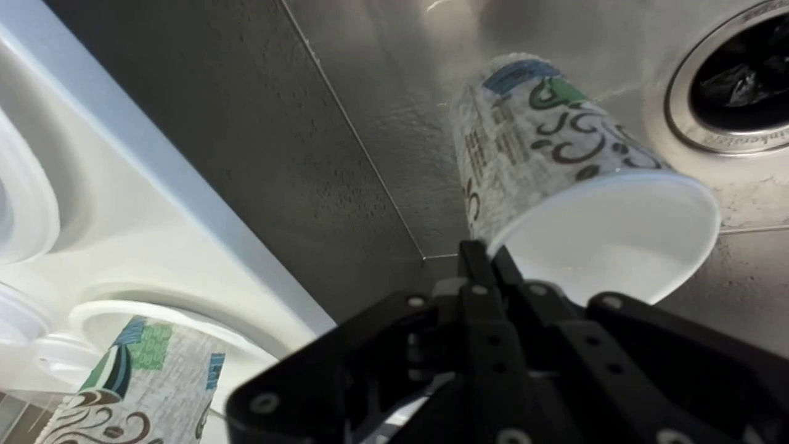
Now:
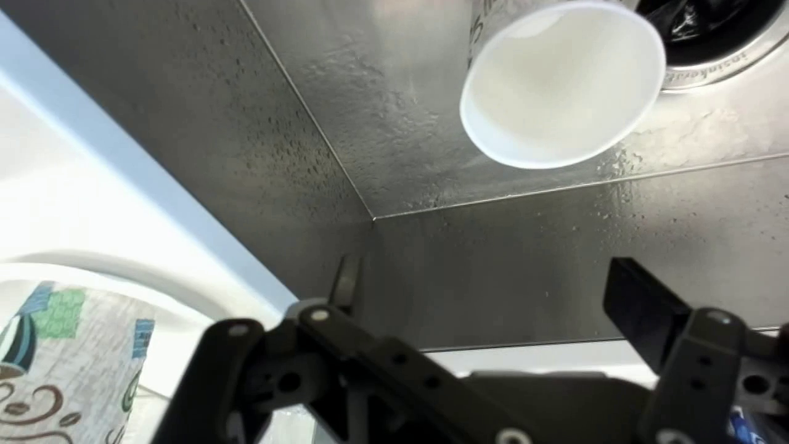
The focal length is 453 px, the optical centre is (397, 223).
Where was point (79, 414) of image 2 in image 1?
[161, 440]
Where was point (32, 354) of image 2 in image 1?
[127, 382]
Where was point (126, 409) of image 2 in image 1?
[197, 436]
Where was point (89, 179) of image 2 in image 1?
[189, 238]
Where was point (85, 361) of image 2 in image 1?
[169, 391]
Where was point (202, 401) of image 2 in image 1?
on the gripper
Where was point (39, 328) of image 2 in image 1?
[134, 359]
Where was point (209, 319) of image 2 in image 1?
[274, 357]
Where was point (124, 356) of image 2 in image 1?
[199, 388]
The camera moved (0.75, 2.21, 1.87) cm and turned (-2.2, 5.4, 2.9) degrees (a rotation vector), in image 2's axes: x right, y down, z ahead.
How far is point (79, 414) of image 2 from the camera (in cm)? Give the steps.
In image 1: (161, 440)
Lens distortion: small
With the camera's turn undone = (161, 440) rotated by (2.2, -5.4, -2.9) degrees = (120, 443)
Disparity in x = 120 - 79 = 41 px
Pixels from centre = 120 - 397 = -277 px
Depth = (focal length · move right - pixels from centre · move ahead) / disparity = (453 · 0.75 - (-277) · 1.87) / 41 = (339.75 - (-517.99)) / 41 = 857.74 / 41 = 20.9 cm
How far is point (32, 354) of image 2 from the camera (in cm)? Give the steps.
In image 1: (127, 382)
Lens distortion: small
With the camera's turn undone = (127, 382) rotated by (2.2, -5.4, -2.9) degrees = (78, 387)
Disparity in x = 78 - 32 = 46 px
Pixels from centre = 78 - 397 = -319 px
Depth = (focal length · move right - pixels from centre · move ahead) / disparity = (453 · 0.75 - (-319) · 1.87) / 46 = (339.75 - (-596.53)) / 46 = 936.28 / 46 = 20.4 cm
